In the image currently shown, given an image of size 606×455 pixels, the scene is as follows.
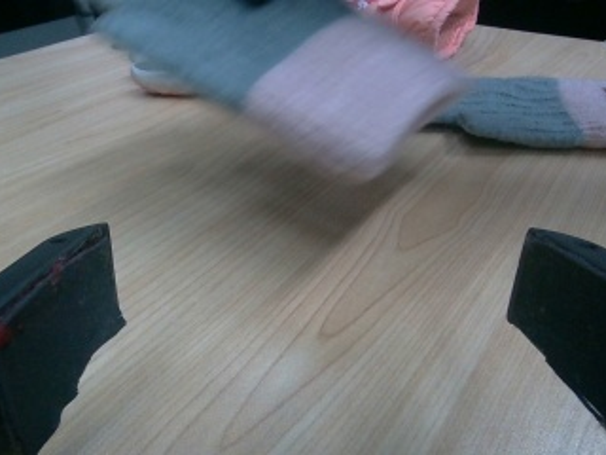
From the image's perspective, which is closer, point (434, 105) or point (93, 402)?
point (93, 402)

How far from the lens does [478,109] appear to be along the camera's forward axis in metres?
0.26

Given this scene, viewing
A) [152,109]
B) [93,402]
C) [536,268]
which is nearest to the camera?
[536,268]

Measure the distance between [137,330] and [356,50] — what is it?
0.14 metres

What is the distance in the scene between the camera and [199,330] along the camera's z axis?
152mm

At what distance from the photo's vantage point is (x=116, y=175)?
0.773 ft

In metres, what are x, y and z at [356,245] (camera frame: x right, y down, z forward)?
(0.024, 0.008, 0.188)

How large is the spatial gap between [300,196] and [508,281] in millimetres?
104

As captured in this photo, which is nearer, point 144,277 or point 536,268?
point 536,268

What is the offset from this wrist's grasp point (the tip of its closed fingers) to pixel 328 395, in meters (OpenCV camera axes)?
(0.006, 0.047, 0.020)

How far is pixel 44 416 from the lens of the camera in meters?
0.06

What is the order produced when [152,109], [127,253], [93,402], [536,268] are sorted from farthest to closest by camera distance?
[152,109]
[127,253]
[93,402]
[536,268]

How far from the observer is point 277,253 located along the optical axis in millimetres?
185

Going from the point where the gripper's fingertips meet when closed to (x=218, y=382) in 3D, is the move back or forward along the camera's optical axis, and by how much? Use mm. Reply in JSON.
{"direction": "forward", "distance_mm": 23}

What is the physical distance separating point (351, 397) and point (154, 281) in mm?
93

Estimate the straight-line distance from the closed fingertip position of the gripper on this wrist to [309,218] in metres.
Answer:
0.09

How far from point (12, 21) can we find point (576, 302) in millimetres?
1809

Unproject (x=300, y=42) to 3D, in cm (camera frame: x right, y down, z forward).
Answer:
(-0.1, -7.2, 15.9)

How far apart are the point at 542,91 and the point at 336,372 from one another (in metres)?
0.24

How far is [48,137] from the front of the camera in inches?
10.84

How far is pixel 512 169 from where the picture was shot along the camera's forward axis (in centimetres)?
23.6

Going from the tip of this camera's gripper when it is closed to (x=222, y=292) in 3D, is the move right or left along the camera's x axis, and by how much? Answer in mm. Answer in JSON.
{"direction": "left", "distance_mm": 35}

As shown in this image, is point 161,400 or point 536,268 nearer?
point 536,268

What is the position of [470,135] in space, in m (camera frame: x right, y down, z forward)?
(0.105, -0.058, 0.267)

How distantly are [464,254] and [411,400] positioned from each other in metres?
0.08

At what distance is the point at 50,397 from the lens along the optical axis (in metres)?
0.06

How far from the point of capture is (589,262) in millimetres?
76
